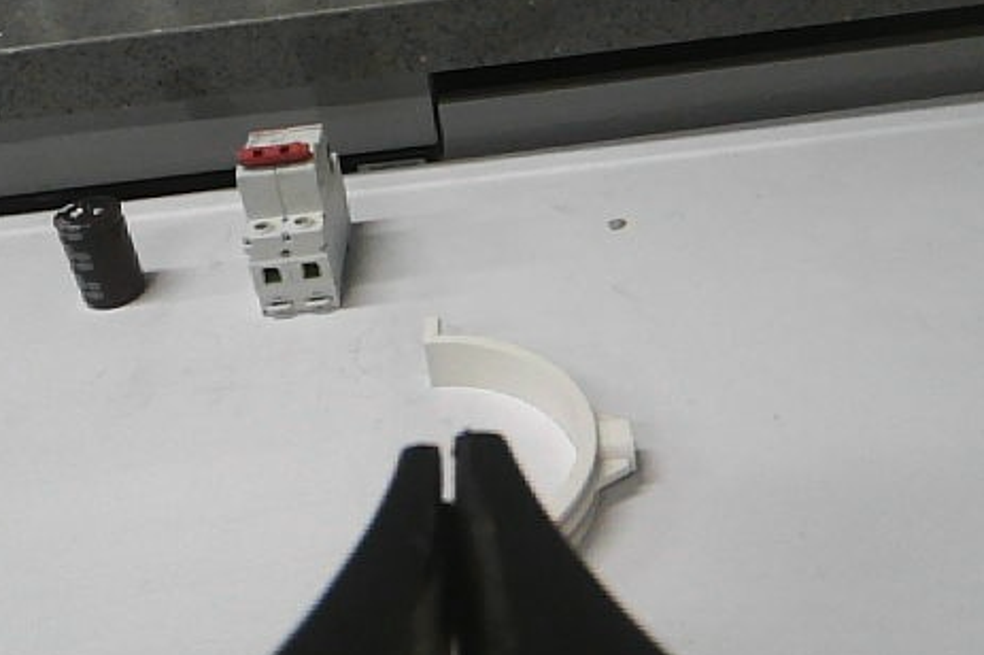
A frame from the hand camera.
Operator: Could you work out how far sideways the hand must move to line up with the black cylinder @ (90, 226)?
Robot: My estimate is 16.6 centimetres left.
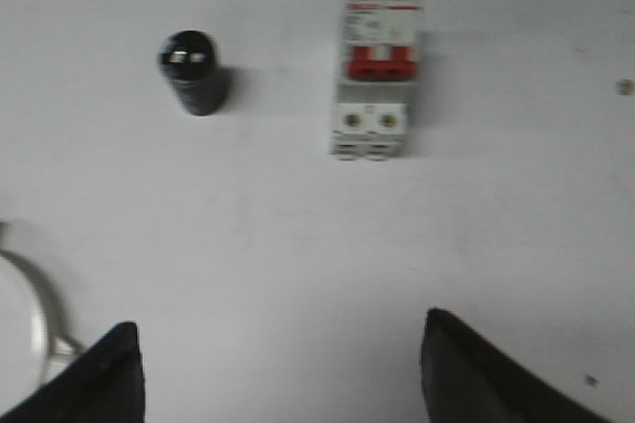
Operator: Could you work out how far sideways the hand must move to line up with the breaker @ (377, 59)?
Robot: My estimate is 4.2 centimetres right.
